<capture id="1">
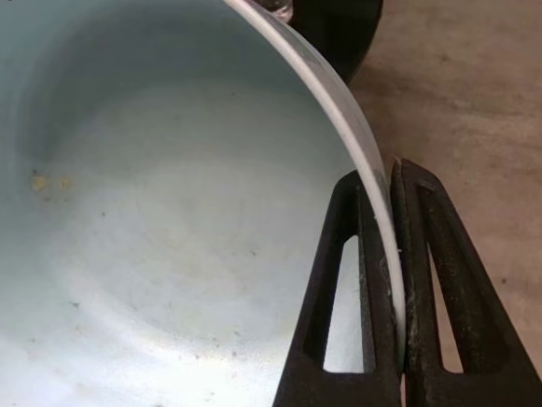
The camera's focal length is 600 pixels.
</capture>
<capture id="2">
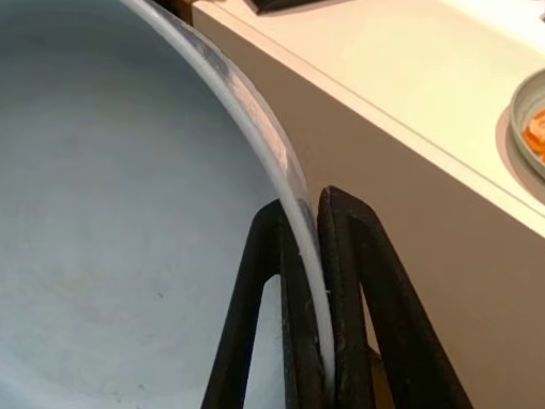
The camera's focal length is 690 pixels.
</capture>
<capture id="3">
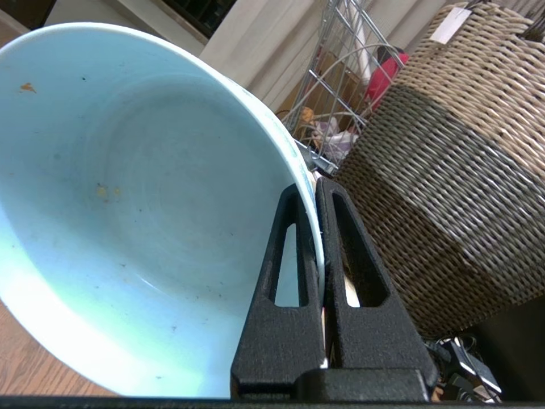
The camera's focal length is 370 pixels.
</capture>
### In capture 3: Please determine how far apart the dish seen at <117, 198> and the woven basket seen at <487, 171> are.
roughly 45.7 centimetres

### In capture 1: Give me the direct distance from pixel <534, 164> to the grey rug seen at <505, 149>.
About 6.3 centimetres, straight-line.

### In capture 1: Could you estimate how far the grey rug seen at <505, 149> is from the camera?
Close to 111.9 centimetres.

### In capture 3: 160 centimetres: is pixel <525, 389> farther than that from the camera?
no

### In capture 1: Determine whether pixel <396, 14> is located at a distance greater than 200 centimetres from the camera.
no

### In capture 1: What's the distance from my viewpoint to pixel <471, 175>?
About 108.7 centimetres.

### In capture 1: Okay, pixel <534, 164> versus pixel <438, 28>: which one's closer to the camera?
The closer one is pixel <534, 164>.

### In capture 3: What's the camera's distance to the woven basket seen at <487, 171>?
Depth: 46.6 centimetres.

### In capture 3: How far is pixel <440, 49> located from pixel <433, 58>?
1.4 centimetres

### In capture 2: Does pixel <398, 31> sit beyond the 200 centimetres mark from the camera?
no

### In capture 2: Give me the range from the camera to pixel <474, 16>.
That's 74.4 centimetres.

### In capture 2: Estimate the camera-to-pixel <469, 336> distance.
65.3 centimetres or so.

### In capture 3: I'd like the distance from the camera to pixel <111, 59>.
12.0 centimetres, roughly.

